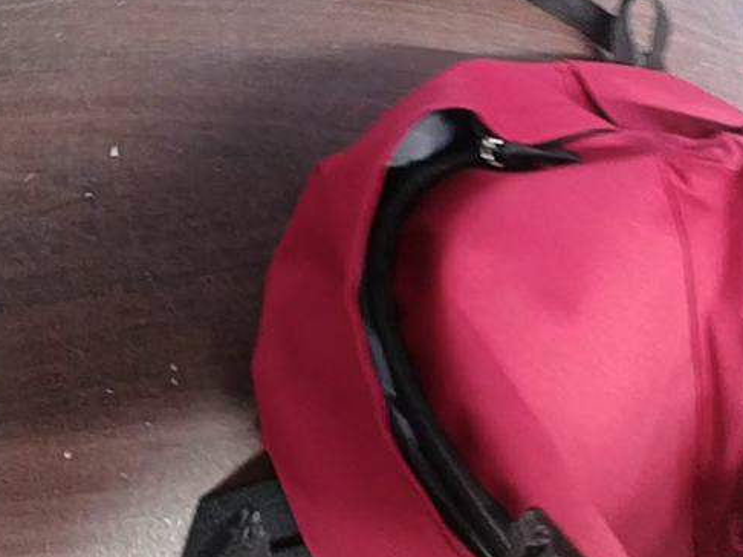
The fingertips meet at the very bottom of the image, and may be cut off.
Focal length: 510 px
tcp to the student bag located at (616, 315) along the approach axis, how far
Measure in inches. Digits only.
3.2
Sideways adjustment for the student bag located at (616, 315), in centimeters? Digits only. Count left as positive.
-7.8
